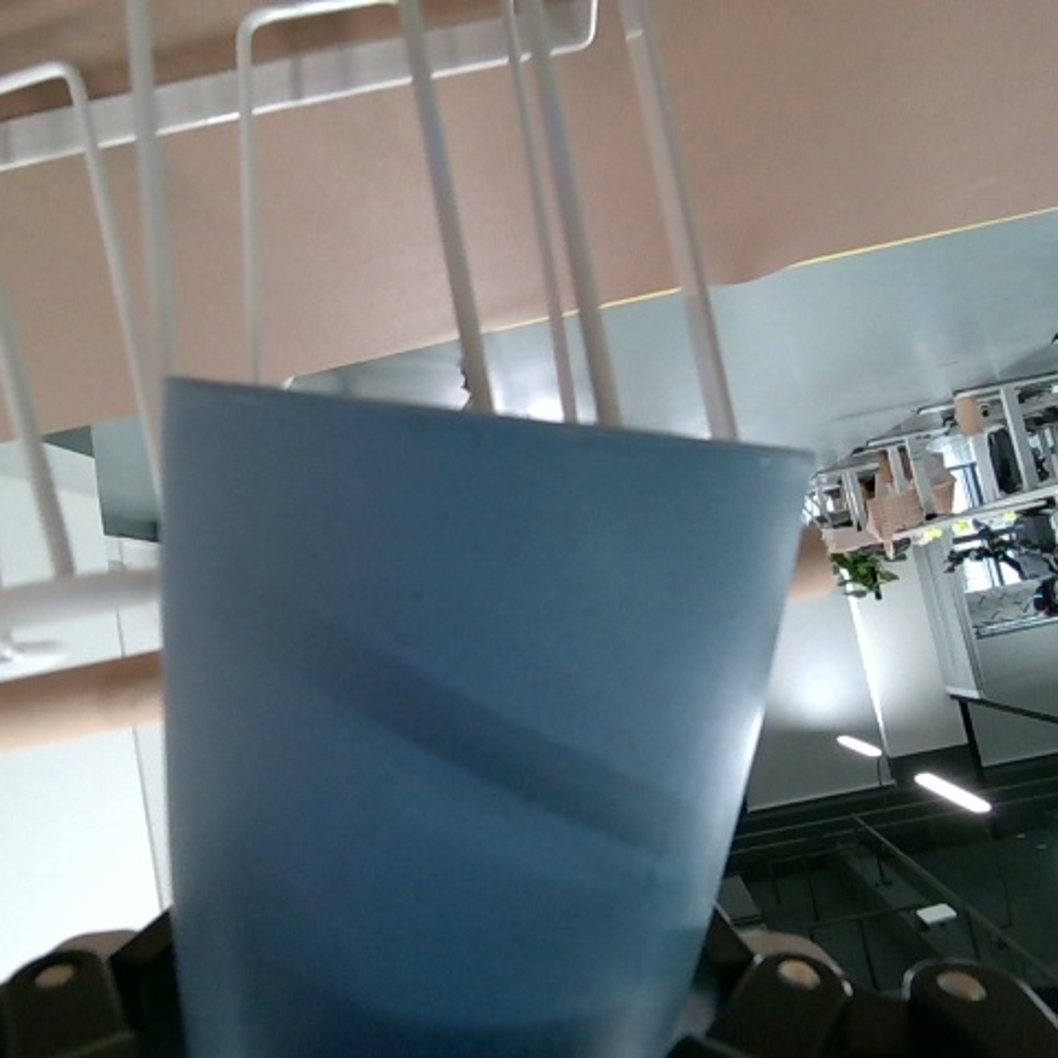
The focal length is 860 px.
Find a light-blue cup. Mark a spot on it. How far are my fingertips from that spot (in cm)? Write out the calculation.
Where the fingertips would meet: pixel (458, 861), depth: about 16.4 cm
Light-blue cup: pixel (472, 640), depth: about 7.7 cm
Forward = object depth - fingertip depth = 7.7 - 16.4 = -8.7 cm
Right of the fingertips: about 0.7 cm
Down from the fingertips: about -5.3 cm
Distance = sqrt(forward^2 + right^2 + down^2) = sqrt((-8.7)^2 + 0.7^2 + (-5.3)^2) = 10.2 cm
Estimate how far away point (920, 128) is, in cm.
35.2
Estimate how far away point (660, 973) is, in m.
0.095
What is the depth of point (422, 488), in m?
0.074
